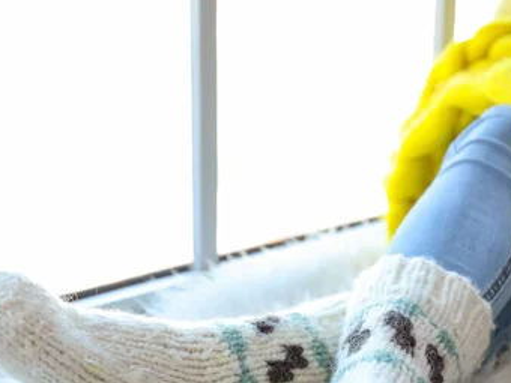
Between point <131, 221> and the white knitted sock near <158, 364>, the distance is 507mm.
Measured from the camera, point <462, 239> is 1074mm away.
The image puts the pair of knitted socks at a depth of 1018mm.
